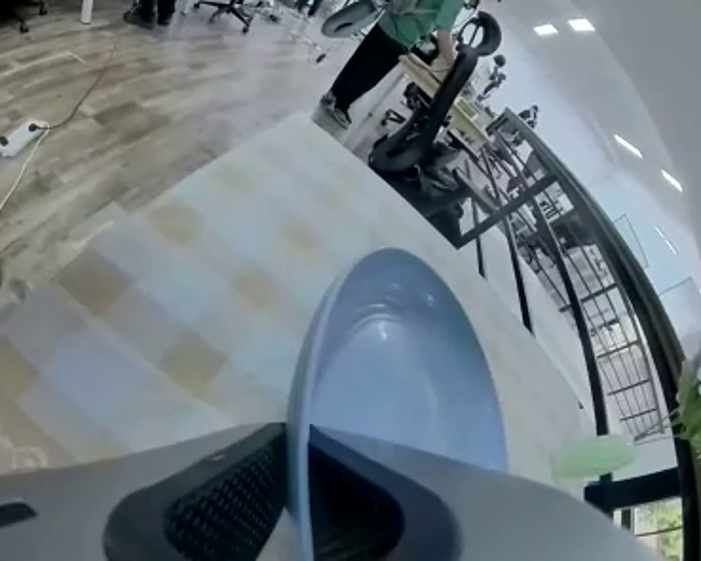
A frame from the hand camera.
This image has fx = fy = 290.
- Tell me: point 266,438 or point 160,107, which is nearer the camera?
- point 266,438
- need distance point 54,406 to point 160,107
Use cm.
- 170.5 cm
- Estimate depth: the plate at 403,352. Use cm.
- 17.5 cm
